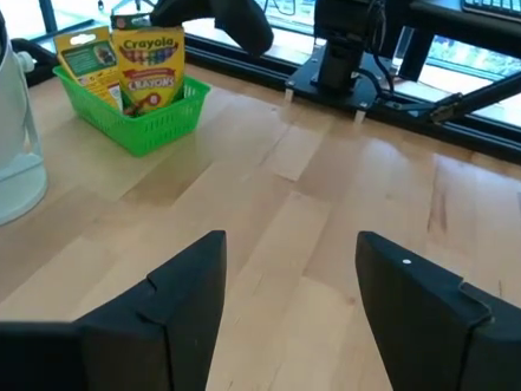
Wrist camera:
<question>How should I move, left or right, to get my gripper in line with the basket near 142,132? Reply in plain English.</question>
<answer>To reach the basket near 142,132, the hand has to go left.</answer>
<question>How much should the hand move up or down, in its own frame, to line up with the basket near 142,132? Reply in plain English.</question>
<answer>The up/down offset of the basket near 142,132 from the tool axis, in the end effector's frame, is 3.2 centimeters down.</answer>
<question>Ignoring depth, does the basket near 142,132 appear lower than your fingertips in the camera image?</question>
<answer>No.</answer>
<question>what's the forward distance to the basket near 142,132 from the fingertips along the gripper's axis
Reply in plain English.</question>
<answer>Along where the gripper points, the separation between its tips and the basket near 142,132 is 29.4 centimeters.</answer>
